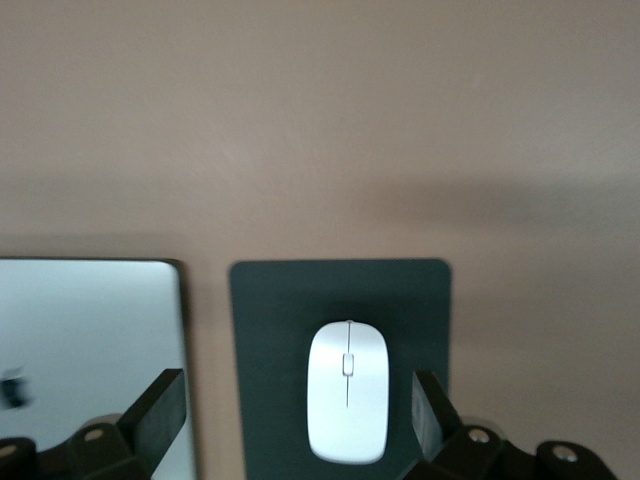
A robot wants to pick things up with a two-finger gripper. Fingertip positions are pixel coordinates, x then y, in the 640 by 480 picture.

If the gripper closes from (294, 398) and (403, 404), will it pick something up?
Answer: Yes

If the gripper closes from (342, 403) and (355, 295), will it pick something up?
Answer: No

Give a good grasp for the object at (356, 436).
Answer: [[296, 388], [401, 392]]

